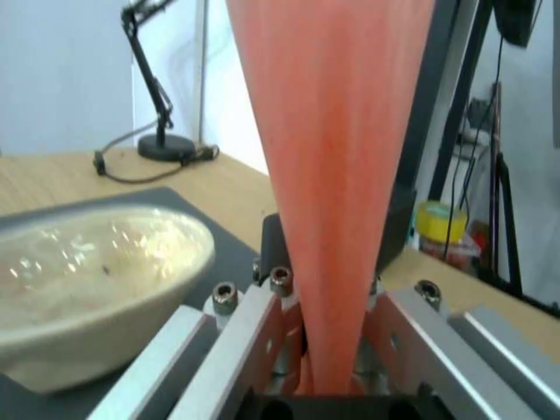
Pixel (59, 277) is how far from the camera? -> 27.3 cm
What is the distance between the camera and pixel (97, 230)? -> 30.5 cm
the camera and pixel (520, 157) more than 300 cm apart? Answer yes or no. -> No
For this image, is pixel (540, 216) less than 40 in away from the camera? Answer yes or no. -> No
